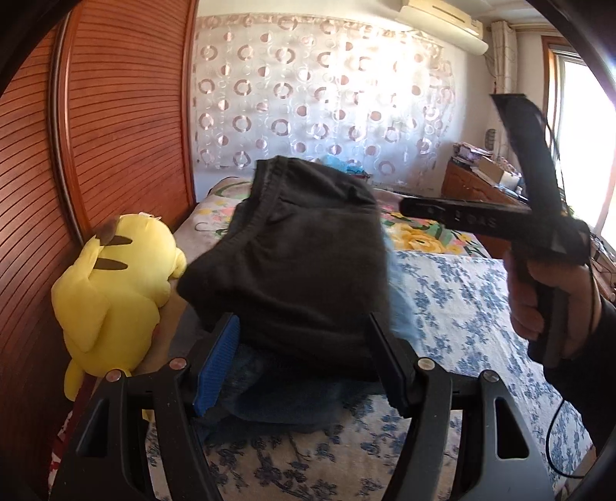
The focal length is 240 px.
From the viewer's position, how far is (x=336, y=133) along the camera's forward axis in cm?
174.5

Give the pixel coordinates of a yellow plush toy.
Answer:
[112, 285]

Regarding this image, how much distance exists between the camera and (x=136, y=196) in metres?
0.636

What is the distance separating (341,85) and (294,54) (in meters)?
0.450

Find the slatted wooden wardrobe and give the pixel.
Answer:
(115, 115)

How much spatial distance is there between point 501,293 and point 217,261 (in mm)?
423

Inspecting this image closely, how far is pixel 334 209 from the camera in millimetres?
225

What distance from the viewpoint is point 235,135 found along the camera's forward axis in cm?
172.7

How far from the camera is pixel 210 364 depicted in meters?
0.075

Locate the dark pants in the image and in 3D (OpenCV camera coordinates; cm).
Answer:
(303, 262), at (0.1, 0.2, 16.3)

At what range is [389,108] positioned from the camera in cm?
158.4

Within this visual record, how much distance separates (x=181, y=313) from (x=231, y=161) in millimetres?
1715

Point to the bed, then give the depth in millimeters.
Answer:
(462,308), 276 millimeters

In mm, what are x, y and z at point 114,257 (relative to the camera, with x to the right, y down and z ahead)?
(-398, -5, 391)

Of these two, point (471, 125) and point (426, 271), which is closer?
point (426, 271)

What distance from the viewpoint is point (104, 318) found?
1.015ft

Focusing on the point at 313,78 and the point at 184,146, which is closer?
the point at 184,146

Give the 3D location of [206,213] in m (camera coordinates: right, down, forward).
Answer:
(-0.399, -0.193, 0.929)

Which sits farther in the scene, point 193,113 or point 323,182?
point 193,113

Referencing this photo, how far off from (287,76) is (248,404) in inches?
78.87

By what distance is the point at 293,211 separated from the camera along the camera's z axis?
21.2cm
